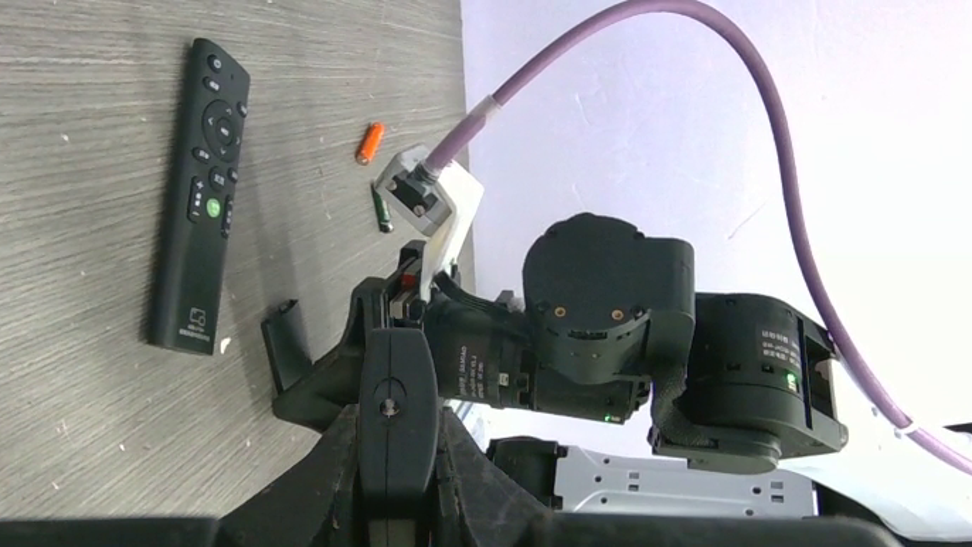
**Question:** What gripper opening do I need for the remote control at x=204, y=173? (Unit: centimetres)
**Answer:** About 3.3 centimetres.

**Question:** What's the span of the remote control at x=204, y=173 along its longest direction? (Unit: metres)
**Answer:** 0.149 metres.

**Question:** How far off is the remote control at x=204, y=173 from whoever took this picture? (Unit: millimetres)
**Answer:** Looks like 295 millimetres.

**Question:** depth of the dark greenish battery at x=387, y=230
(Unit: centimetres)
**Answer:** About 52.1 centimetres.

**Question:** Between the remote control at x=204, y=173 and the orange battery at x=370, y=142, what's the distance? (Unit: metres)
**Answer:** That's roughly 0.212 metres.

